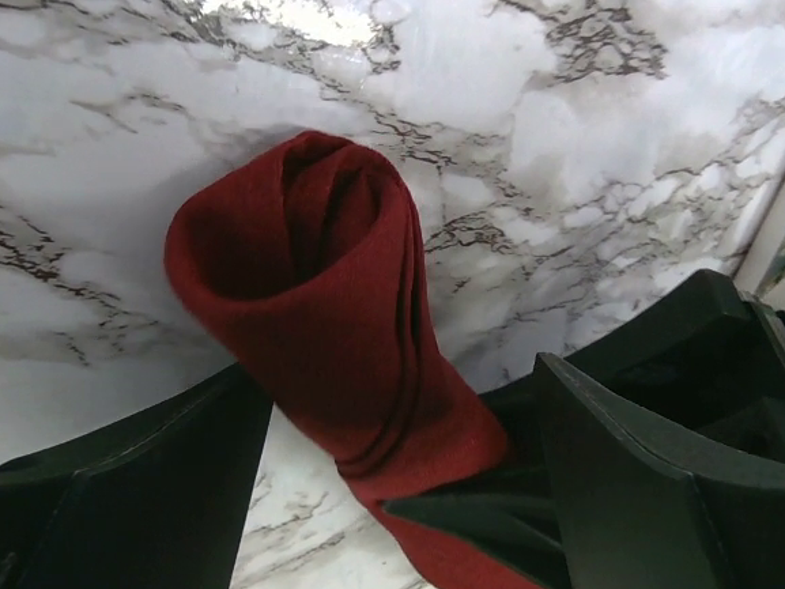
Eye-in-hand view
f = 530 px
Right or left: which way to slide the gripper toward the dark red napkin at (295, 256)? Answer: left
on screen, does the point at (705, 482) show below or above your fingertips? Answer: below
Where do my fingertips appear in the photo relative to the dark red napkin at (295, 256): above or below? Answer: below
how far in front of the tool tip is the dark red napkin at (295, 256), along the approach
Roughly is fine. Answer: approx. 0.01 meters
